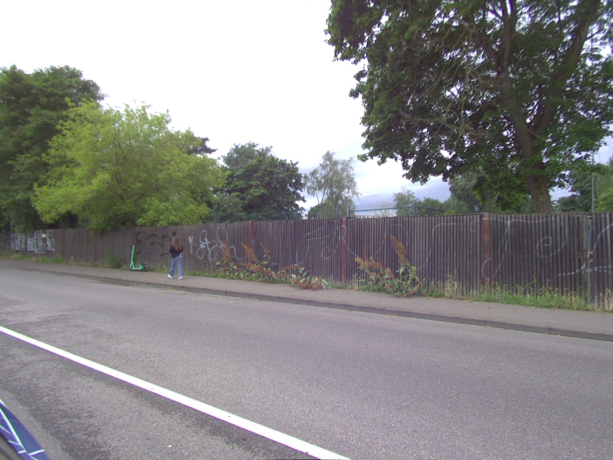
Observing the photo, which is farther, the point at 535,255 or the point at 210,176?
the point at 210,176

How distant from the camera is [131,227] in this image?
18.9 metres

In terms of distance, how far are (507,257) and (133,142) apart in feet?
53.8

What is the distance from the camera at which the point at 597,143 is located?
41.1ft

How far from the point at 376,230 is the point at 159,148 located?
47.2ft

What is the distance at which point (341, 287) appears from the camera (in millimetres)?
11213

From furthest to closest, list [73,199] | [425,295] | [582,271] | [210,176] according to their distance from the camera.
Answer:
[210,176], [73,199], [425,295], [582,271]

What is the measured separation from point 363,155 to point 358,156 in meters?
0.28

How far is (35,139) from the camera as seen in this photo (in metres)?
22.2

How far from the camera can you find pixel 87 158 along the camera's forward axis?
1698cm

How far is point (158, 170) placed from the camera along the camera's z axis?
19.6 meters

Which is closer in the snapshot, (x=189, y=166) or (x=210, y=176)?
(x=189, y=166)

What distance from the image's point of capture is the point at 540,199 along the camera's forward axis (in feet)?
53.6

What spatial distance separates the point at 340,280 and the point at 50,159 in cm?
1728

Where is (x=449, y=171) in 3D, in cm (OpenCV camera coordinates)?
(636, -252, 1697)

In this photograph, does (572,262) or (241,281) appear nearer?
(572,262)

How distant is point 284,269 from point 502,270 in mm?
6687

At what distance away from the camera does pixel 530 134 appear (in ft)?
53.6

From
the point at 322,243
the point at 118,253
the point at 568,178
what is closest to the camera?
the point at 322,243

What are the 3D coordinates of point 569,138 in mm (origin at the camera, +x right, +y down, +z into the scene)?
(9206, -3089, 13292)

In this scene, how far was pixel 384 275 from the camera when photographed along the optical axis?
1025cm

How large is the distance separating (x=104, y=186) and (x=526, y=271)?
15673mm

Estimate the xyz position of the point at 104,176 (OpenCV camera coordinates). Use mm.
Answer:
(-8632, -2208, 16372)
